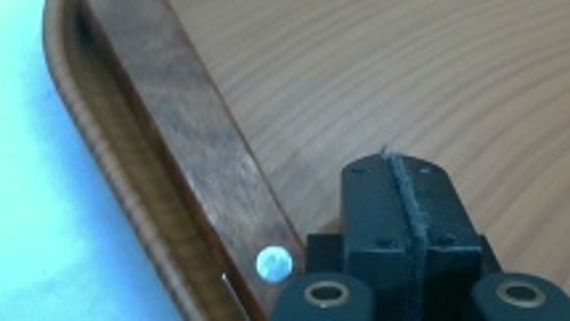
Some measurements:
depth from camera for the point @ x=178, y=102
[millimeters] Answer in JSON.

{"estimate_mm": 102}

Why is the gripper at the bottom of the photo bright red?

The gripper is actually black or very dark, not red.

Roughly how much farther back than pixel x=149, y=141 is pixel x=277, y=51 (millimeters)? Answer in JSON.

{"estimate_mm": 22}

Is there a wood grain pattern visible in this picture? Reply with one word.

Yes

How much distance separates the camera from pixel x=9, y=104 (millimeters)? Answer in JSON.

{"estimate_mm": 116}

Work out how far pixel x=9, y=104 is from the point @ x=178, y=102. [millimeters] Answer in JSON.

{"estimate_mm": 37}

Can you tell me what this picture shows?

A dark robot gripper is positioned over a wood-grained surface with a raised rim, beside a long brown wooden piece with a shiny round spot, with a bright blue area on the left.

